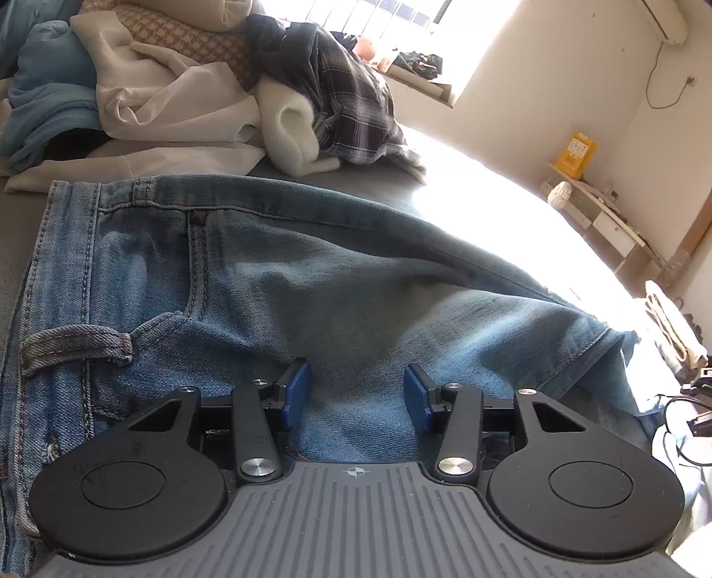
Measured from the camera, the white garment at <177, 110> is 20.5 centimetres away.
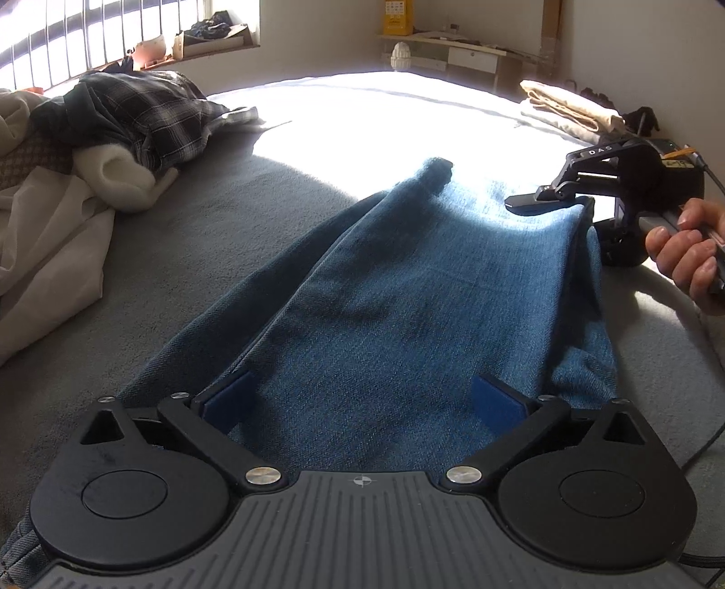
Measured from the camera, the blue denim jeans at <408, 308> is 18.8 centimetres away.
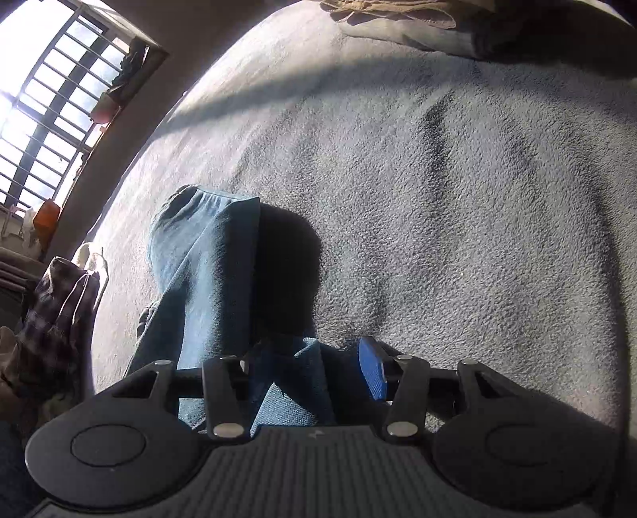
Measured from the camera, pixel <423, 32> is 18.6 centimetres away.
